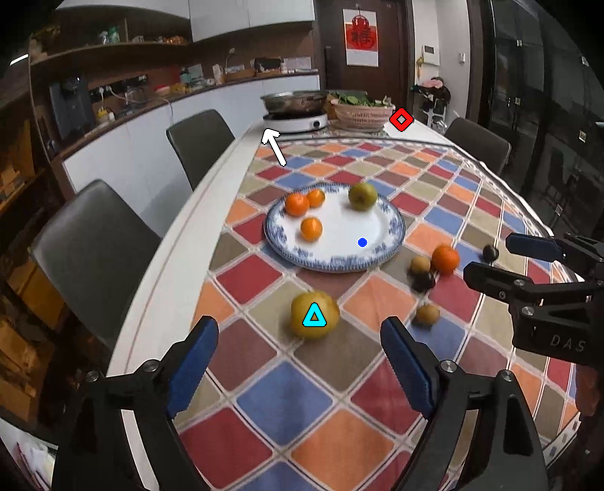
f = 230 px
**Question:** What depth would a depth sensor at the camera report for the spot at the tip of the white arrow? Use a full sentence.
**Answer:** Measured from the camera, the spot at the tip of the white arrow is 82 cm away.

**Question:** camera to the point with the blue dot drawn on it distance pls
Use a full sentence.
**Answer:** In camera coordinates, the point with the blue dot drawn on it has a depth of 32 cm.

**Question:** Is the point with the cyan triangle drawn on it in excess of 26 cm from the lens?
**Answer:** no

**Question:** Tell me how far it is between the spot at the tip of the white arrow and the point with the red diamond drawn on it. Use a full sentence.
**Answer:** Straight-line distance, the spot at the tip of the white arrow to the point with the red diamond drawn on it: 65 cm.

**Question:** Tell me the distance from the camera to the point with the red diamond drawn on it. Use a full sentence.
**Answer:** The distance between the lens and the point with the red diamond drawn on it is 90 cm.

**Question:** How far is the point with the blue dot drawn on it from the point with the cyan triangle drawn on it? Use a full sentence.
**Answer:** Taking depth into account, the point with the blue dot drawn on it and the point with the cyan triangle drawn on it are 16 cm apart.

